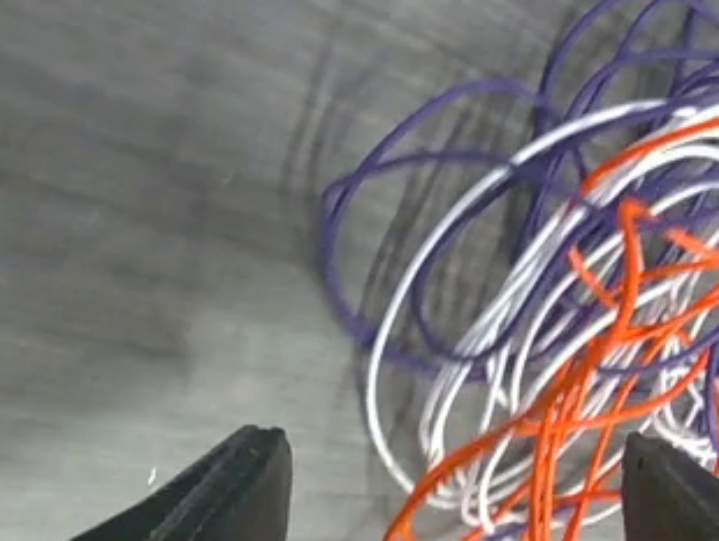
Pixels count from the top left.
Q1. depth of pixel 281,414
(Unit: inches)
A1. 7.0 in

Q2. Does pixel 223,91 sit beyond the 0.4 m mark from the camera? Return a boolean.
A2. False

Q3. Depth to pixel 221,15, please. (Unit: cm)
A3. 14.9 cm

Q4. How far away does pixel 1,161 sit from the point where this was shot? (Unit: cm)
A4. 14.0 cm

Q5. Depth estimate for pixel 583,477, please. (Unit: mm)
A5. 229 mm

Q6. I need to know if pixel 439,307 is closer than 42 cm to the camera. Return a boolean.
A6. True

